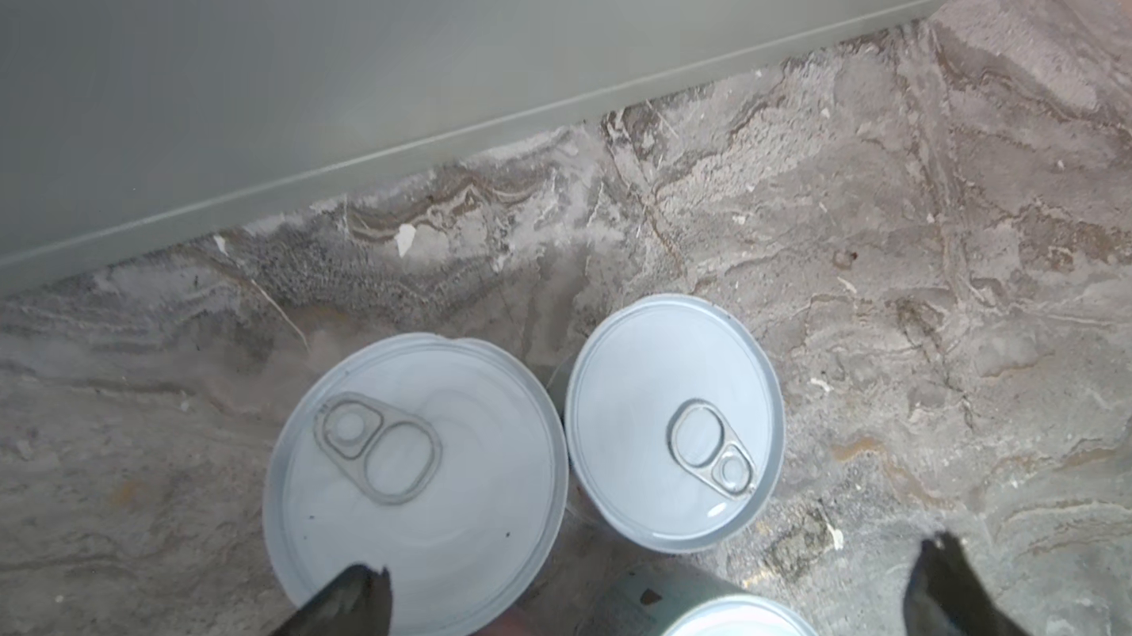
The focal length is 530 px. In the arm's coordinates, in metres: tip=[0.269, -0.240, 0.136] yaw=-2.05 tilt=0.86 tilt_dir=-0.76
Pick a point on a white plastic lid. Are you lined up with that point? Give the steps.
White plastic lid: at (419, 474)
Going straight down, the gripper lands at: (536, 540)
Error right in the image ≈ -0.040 m
Error up in the image ≈ 0.021 m
Image right, in the arm's axes = (cos(yaw), sin(yaw)) = (cos(-2.05), sin(-2.05)) = (-0.461, -0.887)
Image up, in the arm's axes = (-sin(yaw), cos(yaw)) = (0.887, -0.461)
Move = error right × image right + error up × image up = -0.040 × (-0.461, -0.887) + 0.021 × (0.887, -0.461) = (0.037, 0.026) m
Target = tip + move = (0.269, -0.240) + (0.037, 0.026) = (0.306, -0.214) m
Length of the move = √(0.037² + 0.026²) = 0.045 m
Lined up (within 0.02 m)? 0.045 ≥ 0.02, so no
